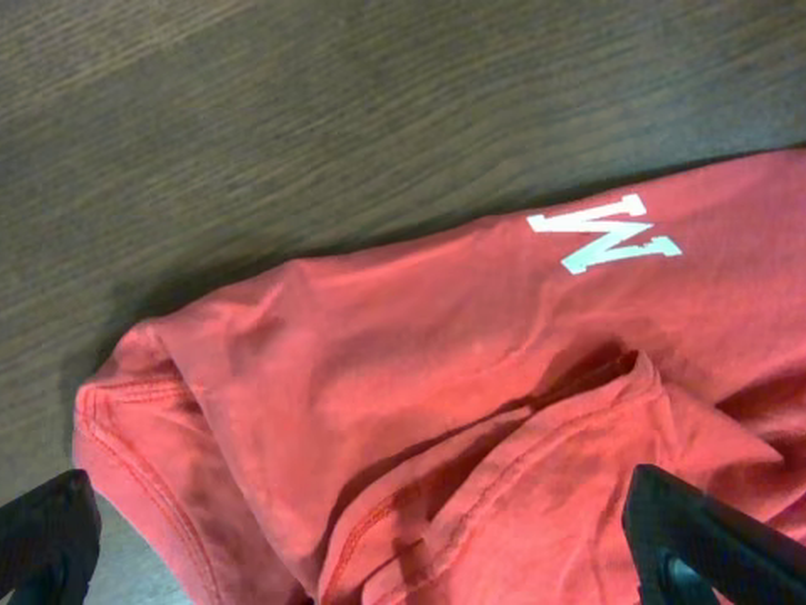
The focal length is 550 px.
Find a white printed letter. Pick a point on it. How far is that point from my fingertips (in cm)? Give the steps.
Where the fingertips would meet: at (360, 496), depth ≈ 9.5 cm
White printed letter: at (608, 229), depth ≈ 19.9 cm
Forward = object depth - fingertip depth = 19.9 - 9.5 = 10.4 cm
Right of the fingertips ≈ 9.0 cm
Down from the fingertips ≈ -6.1 cm
Total distance = √(forward² + right² + down²) = √(10.4² + 9.0² + (-6.1)²) = 15.0 cm
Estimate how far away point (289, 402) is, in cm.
19.8
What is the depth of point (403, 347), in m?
0.205
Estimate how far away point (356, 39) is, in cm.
19.5
